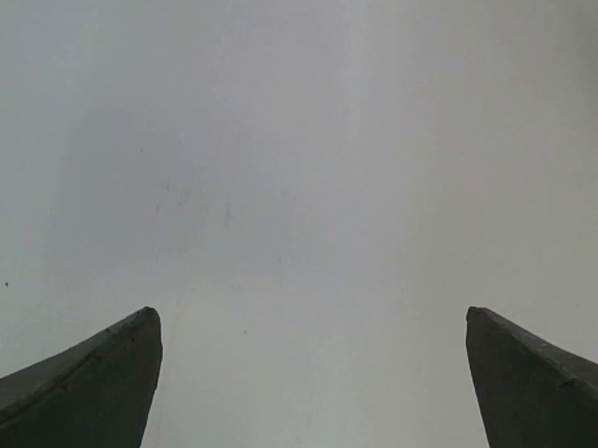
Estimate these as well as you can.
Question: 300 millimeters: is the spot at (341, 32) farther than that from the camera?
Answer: Yes.

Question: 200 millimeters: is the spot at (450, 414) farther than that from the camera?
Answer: Yes.

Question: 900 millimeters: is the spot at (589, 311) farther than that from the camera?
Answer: No.

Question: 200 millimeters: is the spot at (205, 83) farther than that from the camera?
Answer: Yes.

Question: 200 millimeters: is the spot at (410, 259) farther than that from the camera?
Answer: Yes.

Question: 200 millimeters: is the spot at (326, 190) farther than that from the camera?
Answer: Yes.

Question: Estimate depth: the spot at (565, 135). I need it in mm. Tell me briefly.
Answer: 447 millimeters from the camera.

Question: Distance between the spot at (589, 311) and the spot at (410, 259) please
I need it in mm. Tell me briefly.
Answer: Best guess: 153 millimeters.

